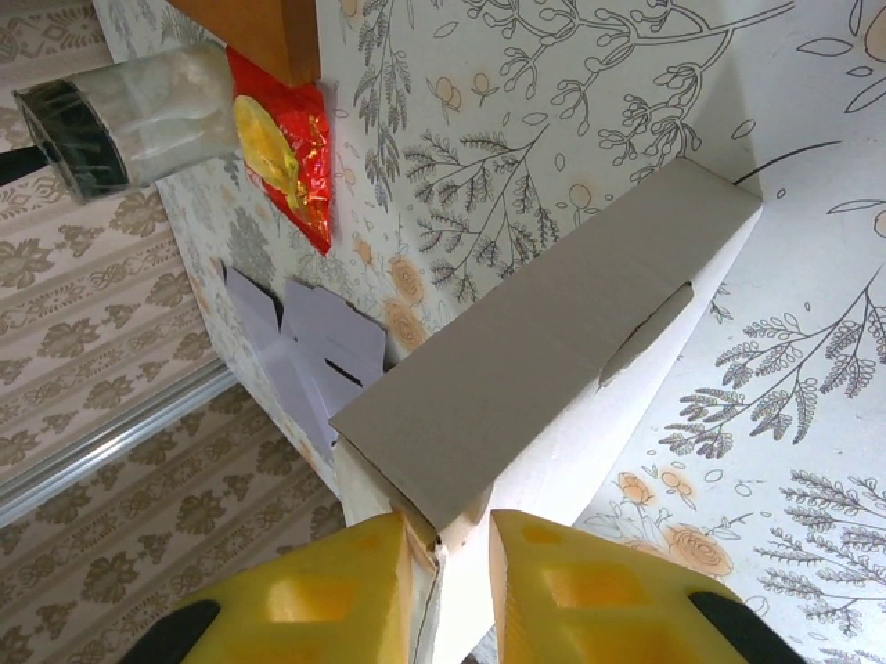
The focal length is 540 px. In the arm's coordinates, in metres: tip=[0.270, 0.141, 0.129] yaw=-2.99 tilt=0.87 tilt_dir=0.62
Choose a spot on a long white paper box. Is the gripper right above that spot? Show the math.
Long white paper box: at (554, 346)
Where the gripper would land: (508, 485)
Error right in the picture ≈ -0.010 m (as if seen from straight overhead; perspective puts the point's pixel right of the landing spot)
Error up in the picture ≈ 0.012 m
Picture right, in the arm's axes = (cos(yaw), sin(yaw)) = (cos(-2.99), sin(-2.99)) = (-0.989, -0.151)
Picture up, in the arm's axes = (-sin(yaw), cos(yaw)) = (0.151, -0.989)
Move = error right · picture right + error up · picture up = -0.010 · (-0.989, -0.151) + 0.012 · (0.151, -0.989) = (0.012, -0.010) m
Goal = tip + move = (0.270, 0.141) + (0.012, -0.010) = (0.282, 0.131) m
Distance to move = √(0.012² + (-0.010)²) = 0.016 m
Lined up (within 0.02 m)? 0.016 < 0.02, so yes
